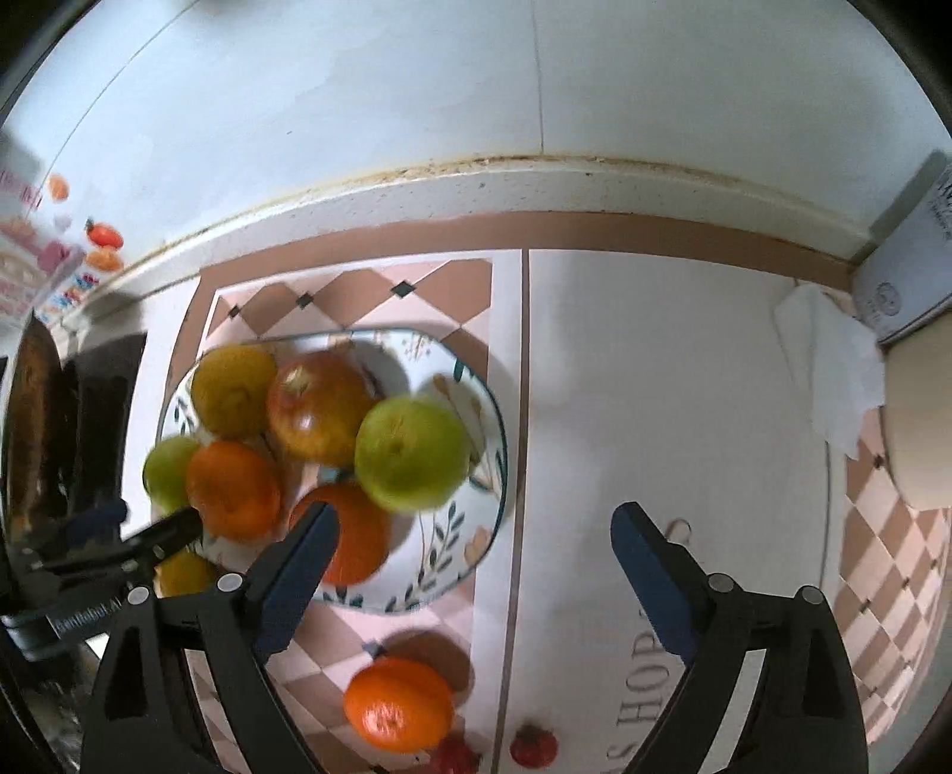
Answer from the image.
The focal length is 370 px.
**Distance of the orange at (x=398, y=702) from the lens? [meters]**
~0.138 m

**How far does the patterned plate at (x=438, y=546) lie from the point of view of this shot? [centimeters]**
~18.5 cm

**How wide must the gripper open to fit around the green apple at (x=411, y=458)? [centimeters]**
~5.0 cm

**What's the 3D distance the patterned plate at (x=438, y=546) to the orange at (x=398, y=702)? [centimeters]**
~9.1 cm

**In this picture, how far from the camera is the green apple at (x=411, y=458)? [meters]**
~0.147 m

